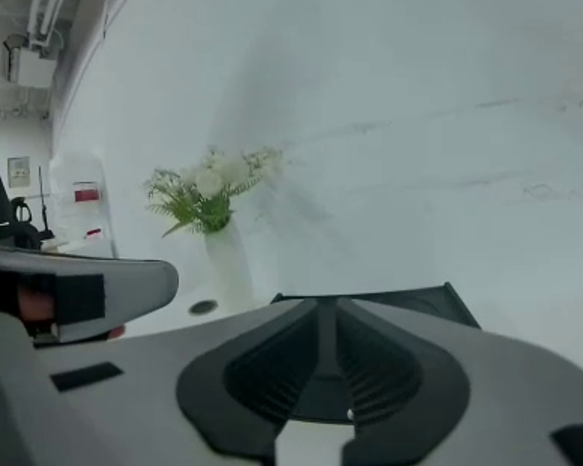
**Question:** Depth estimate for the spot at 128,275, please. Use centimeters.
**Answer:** approximately 8.9cm

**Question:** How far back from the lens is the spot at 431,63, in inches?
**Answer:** approximately 8.7in

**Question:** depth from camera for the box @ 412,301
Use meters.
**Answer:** approximately 0.246m

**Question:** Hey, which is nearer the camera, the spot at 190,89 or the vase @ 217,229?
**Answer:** the vase @ 217,229

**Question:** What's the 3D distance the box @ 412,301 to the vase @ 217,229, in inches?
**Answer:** approximately 11.8in

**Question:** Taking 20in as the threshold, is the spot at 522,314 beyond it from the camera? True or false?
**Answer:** false

